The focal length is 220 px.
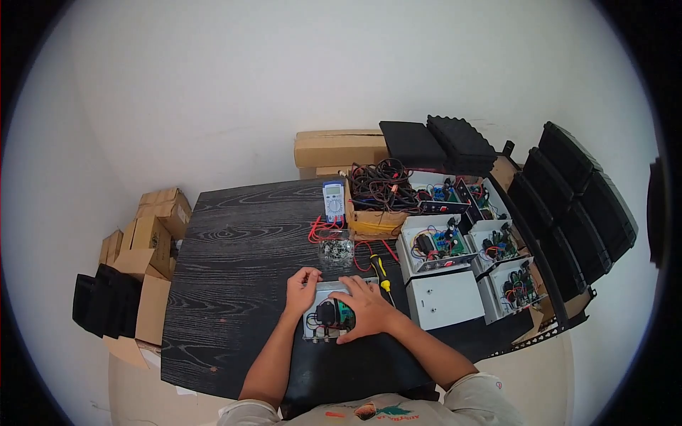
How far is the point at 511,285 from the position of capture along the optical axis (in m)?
0.436

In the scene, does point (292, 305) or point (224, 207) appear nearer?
point (292, 305)

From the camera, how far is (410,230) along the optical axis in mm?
595

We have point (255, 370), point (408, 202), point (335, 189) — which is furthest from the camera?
point (335, 189)

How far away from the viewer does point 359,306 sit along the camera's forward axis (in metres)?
0.446

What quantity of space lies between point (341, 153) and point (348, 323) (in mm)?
772

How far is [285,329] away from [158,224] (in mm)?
1235

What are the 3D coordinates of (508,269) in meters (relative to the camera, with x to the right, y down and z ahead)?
(0.539, 0.172, 0.486)

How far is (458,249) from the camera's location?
0.551 meters

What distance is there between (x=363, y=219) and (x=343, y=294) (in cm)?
22.2

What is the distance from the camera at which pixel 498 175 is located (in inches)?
30.80

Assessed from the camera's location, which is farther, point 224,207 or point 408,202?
point 224,207

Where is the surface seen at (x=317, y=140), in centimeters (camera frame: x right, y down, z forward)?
(-7.6, -36.0, 104.8)

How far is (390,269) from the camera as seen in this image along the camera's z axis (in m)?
0.600

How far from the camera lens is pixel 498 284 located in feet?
1.529

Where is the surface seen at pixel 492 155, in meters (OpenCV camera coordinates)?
(0.590, -0.209, 0.619)

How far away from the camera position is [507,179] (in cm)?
76.0

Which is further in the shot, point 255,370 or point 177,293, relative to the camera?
point 177,293

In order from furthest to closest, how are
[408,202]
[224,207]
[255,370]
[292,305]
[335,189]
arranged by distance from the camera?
1. [224,207]
2. [335,189]
3. [408,202]
4. [292,305]
5. [255,370]

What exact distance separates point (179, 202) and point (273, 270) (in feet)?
3.709

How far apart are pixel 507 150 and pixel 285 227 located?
45.93 inches

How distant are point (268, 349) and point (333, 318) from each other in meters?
0.182

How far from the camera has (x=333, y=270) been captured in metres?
0.613
